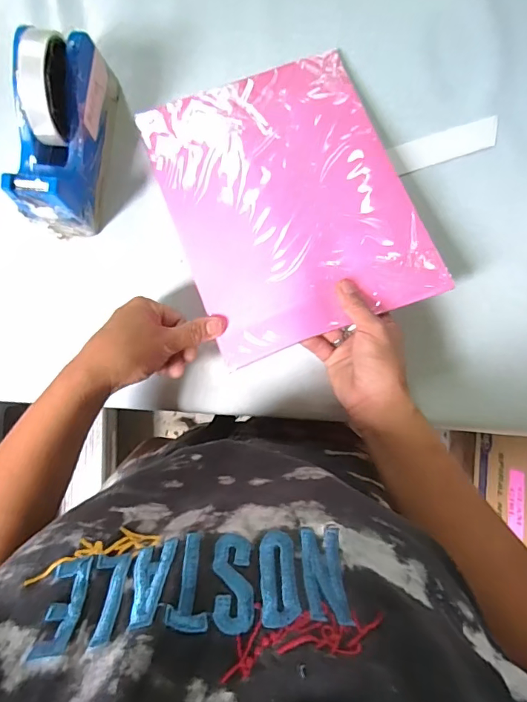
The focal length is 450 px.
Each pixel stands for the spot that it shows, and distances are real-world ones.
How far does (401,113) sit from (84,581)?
0.489 metres

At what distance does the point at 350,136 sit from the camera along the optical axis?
440 millimetres

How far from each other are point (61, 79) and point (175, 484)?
345 millimetres

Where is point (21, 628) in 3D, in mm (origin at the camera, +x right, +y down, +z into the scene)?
(-100, 115, 188)

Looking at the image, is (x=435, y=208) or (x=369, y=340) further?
(x=435, y=208)

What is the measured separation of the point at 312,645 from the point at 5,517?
0.231 metres

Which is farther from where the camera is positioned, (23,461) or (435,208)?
(435,208)

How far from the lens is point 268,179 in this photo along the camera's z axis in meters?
0.432

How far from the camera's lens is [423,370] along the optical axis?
1.515 feet

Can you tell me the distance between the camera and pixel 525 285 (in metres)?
0.470

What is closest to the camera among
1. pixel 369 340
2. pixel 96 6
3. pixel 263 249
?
pixel 369 340

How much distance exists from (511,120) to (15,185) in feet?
1.597

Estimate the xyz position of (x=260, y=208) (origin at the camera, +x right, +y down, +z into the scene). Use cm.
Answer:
(-0.2, -13.4, 42.5)

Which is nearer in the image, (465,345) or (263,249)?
(263,249)

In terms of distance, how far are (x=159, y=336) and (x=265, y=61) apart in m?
0.319

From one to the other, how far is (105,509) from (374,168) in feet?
1.214

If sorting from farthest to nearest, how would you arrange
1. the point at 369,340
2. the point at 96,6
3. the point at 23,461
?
the point at 96,6 → the point at 369,340 → the point at 23,461

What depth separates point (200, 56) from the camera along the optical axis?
1.538 feet

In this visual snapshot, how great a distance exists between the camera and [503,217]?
47.1cm

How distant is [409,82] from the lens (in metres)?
0.466

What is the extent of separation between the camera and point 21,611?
195 mm

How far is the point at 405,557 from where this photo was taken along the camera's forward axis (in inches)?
8.75

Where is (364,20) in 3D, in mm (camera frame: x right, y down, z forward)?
(106, -346, 474)
